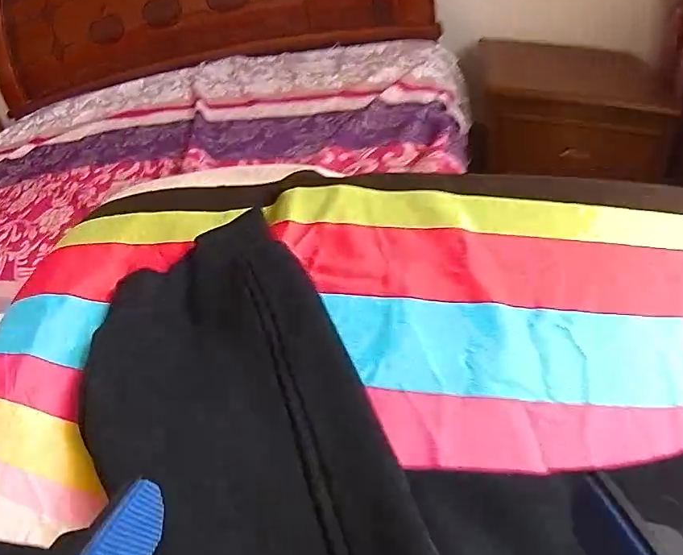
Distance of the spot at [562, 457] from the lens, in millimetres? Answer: The camera is 203 millimetres from the spot at [562, 457].
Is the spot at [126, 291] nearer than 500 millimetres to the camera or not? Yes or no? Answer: yes
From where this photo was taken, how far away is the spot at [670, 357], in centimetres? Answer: Depth: 22.8 centimetres.
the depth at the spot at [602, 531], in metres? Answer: Somewhere near 0.082 metres.
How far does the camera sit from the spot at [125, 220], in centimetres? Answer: 42.9 centimetres from the camera.
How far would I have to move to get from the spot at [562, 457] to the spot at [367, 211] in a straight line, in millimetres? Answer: About 212 millimetres apart.
